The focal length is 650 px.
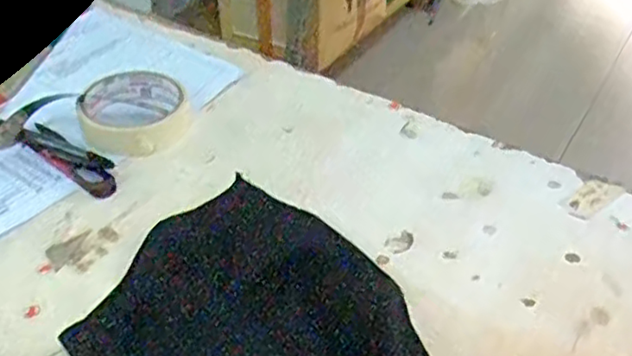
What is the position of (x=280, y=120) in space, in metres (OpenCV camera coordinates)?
(-0.030, -0.049, 0.550)

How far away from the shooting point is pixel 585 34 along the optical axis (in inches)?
82.35

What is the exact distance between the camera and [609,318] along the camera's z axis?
41.1 cm

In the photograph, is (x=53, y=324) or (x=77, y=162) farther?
(x=77, y=162)

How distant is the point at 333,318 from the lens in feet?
1.244

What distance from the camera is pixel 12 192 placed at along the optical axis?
0.474m

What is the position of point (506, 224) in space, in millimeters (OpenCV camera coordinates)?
(135, 33, 459)

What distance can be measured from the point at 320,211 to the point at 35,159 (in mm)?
225

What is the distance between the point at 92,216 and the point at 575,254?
13.18 inches

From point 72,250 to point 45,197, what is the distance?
5.9 cm

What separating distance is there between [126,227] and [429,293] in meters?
0.212

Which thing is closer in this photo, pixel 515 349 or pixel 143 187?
pixel 515 349

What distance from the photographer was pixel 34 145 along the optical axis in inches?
20.05

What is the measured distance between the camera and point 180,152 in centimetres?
51.6

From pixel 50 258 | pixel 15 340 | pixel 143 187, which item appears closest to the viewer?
pixel 15 340

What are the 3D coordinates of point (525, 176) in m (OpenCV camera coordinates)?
(0.161, -0.001, 0.499)

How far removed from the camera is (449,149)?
1.736ft

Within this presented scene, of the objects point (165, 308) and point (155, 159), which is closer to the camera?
point (165, 308)

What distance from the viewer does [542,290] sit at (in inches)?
16.52

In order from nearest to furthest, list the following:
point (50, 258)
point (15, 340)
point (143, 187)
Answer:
point (15, 340), point (50, 258), point (143, 187)

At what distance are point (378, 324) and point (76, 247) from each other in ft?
0.685

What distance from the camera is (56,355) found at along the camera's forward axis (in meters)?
0.371

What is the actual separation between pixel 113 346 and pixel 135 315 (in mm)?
23
